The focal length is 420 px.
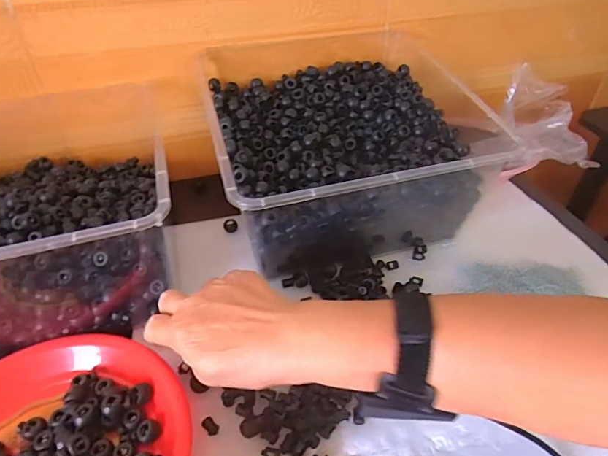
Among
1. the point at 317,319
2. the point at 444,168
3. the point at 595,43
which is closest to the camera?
the point at 317,319

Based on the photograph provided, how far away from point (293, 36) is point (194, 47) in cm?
13.0

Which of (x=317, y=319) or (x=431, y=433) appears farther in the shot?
(x=431, y=433)

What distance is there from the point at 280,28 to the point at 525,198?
394 millimetres

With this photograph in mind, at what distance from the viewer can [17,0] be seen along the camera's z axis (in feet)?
1.497

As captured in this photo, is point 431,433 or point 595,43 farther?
point 595,43

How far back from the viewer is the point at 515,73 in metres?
0.602

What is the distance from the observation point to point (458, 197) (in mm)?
451

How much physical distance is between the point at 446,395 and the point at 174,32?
0.495 metres

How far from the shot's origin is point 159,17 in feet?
1.668

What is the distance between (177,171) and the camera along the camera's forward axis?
23.99 inches

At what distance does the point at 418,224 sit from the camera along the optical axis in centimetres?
48.1

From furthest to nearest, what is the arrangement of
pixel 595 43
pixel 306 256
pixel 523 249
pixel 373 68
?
pixel 595 43 > pixel 373 68 > pixel 523 249 > pixel 306 256

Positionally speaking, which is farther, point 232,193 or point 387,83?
point 387,83

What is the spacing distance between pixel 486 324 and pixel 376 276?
0.215 meters

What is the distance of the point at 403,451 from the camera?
1.096ft

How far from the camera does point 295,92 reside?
547 millimetres

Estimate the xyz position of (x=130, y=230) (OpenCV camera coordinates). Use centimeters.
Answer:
(-13.2, 0.2, 32.3)

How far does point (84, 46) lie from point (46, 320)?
32.4cm

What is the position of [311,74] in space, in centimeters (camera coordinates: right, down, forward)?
(1.0, -20.5, 56.7)

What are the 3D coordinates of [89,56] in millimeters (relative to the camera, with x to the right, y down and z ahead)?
(-259, -207, 515)

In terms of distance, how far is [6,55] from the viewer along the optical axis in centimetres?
48.2

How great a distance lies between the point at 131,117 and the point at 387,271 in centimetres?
38.9
